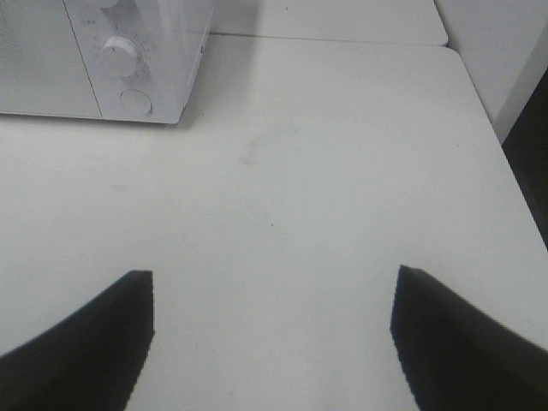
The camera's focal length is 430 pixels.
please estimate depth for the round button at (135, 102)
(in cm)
Approximately 50.2 centimetres.
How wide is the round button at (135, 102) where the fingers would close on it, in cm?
Somewhere near 3.6 centimetres.
